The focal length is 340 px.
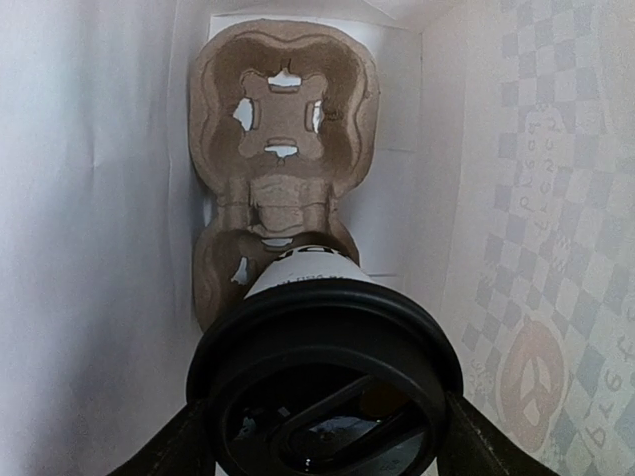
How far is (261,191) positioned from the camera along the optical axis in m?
0.199

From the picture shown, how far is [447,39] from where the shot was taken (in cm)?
18.2

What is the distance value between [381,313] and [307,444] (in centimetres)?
4.4

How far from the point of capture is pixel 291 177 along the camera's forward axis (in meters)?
0.200

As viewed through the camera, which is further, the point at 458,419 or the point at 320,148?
the point at 320,148

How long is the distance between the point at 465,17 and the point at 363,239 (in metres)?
0.172

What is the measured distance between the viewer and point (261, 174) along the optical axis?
0.665ft

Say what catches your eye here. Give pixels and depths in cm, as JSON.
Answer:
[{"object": "brown cardboard cup carrier", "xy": [282, 118], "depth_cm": 20.5}, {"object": "takeout coffee", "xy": [324, 378], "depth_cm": 8.0}]

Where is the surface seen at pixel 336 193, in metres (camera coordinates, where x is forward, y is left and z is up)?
(0.205, -0.012, 0.027)

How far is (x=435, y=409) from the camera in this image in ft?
0.245

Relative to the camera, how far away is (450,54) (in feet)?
0.597

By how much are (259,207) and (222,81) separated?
0.080 meters

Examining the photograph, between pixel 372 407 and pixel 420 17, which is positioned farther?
pixel 420 17

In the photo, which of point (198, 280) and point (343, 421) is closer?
point (343, 421)

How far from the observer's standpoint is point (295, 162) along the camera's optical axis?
209 mm

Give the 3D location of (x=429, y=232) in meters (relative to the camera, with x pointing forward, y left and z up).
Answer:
(0.229, -0.078, 0.004)

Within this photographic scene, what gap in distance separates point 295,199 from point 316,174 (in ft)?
0.067

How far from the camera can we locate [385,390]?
8.0 centimetres
